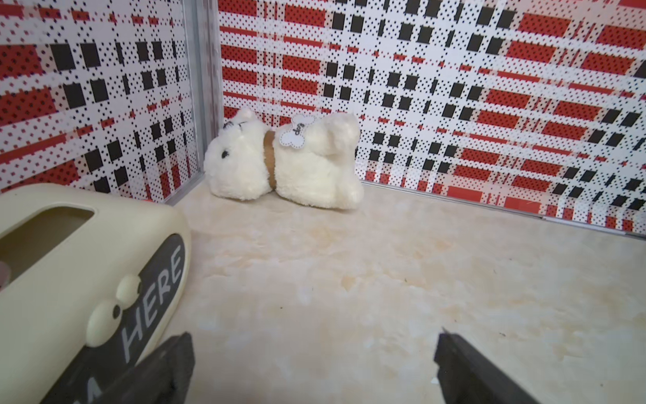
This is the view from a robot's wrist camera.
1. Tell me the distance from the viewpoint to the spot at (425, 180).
55.3cm
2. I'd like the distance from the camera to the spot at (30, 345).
10.5cm
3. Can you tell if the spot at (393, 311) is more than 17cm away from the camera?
Yep
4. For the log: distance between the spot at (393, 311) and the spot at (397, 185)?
33.2cm
